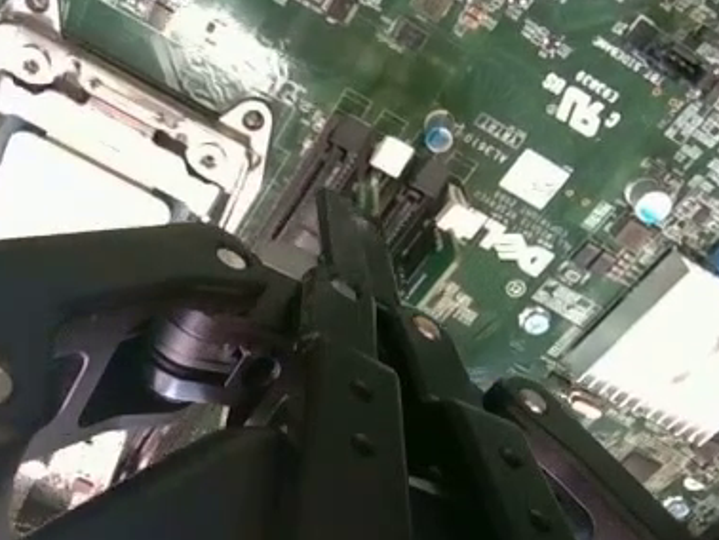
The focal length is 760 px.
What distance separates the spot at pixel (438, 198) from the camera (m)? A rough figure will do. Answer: 0.18 m
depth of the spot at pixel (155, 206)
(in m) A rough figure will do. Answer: 0.19 m
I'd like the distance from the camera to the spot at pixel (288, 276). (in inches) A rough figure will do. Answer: 5 in
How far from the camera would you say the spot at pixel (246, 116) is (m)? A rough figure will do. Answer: 0.18 m
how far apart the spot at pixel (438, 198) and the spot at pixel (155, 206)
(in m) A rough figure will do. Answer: 0.07 m
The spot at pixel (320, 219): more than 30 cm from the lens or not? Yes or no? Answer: no
